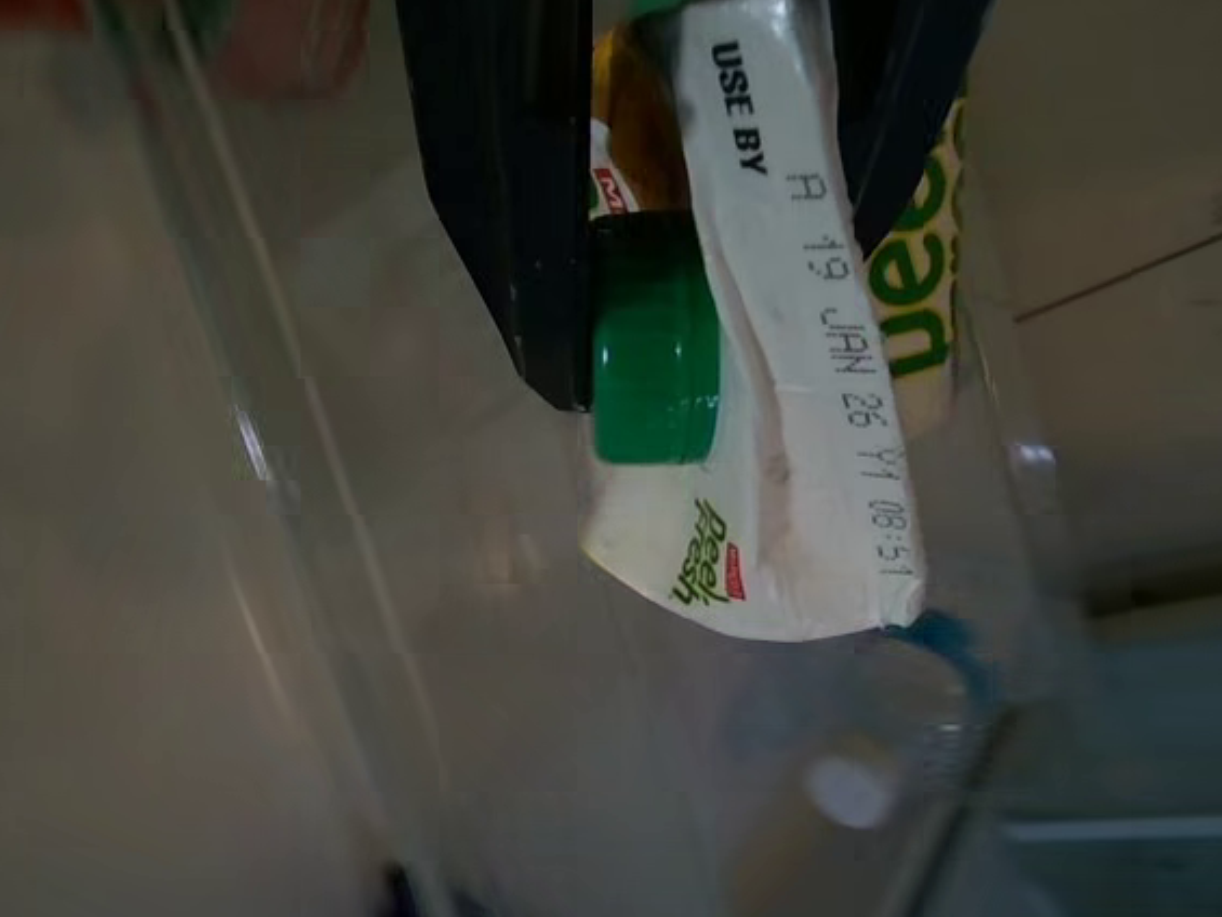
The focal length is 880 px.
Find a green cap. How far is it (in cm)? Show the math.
Position in the image: (656, 370)
Edges: (652, 212), (658, 463)
Apparent span = √((658 − 652)² + (463 − 212)²) = 251 px
Physical span ≈ 2.6 cm
Distance = focal length × physical span / apparent span = 880 × 2.6 / 251 = 9.1 cm
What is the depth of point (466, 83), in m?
0.069
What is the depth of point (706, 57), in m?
0.069
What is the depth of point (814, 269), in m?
0.072
